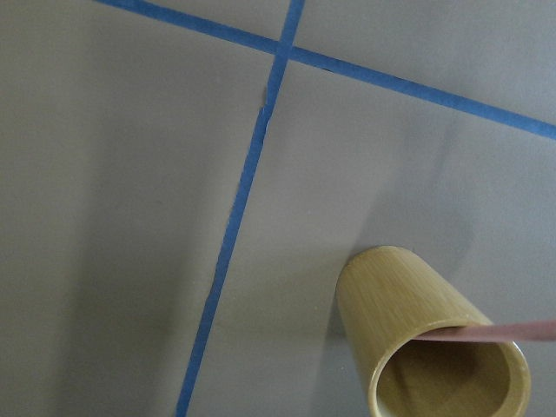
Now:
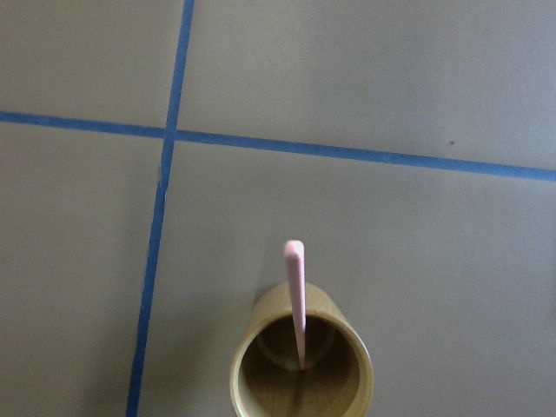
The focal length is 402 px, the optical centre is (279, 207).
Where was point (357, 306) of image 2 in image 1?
[455, 284]
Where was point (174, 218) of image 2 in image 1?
[273, 154]
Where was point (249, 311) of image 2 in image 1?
[339, 270]
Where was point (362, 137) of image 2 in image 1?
[513, 96]
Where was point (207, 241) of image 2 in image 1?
[306, 187]
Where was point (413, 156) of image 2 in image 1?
out of view
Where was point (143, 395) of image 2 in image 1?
[214, 333]
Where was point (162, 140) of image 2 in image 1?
[272, 56]
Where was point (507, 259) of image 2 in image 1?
out of view
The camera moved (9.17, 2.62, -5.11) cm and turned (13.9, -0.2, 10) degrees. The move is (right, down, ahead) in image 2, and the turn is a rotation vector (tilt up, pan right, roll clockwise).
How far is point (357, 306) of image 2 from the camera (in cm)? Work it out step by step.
In image 1: (455, 284)
Lens distortion: small
With the camera's turn undone = (455, 284) rotated by (-13.9, 0.2, -10) degrees = (490, 356)
Parallax in x = 490 - 357 = 133 px
Pixels from centre = 490 - 279 = 211 px
Depth = (focal length * move right - pixels from centre * move ahead) / parallax = (402 * 9.17 - 211 * (-5.11)) / 133 = (3686.34 - (-1078.21)) / 133 = 4764.55 / 133 = 35.8 cm
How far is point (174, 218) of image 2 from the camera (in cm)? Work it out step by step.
In image 1: (273, 154)
Lens distortion: small
With the camera's turn undone = (273, 154) rotated by (-13.9, 0.2, -10) degrees = (274, 253)
Parallax in x = 274 - 174 = 100 px
Pixels from centre = 274 - 279 = -5 px
Depth = (focal length * move right - pixels from centre * move ahead) / parallax = (402 * 9.17 - (-5) * (-5.11)) / 100 = (3686.34 - 25.55) / 100 = 3660.79 / 100 = 36.6 cm
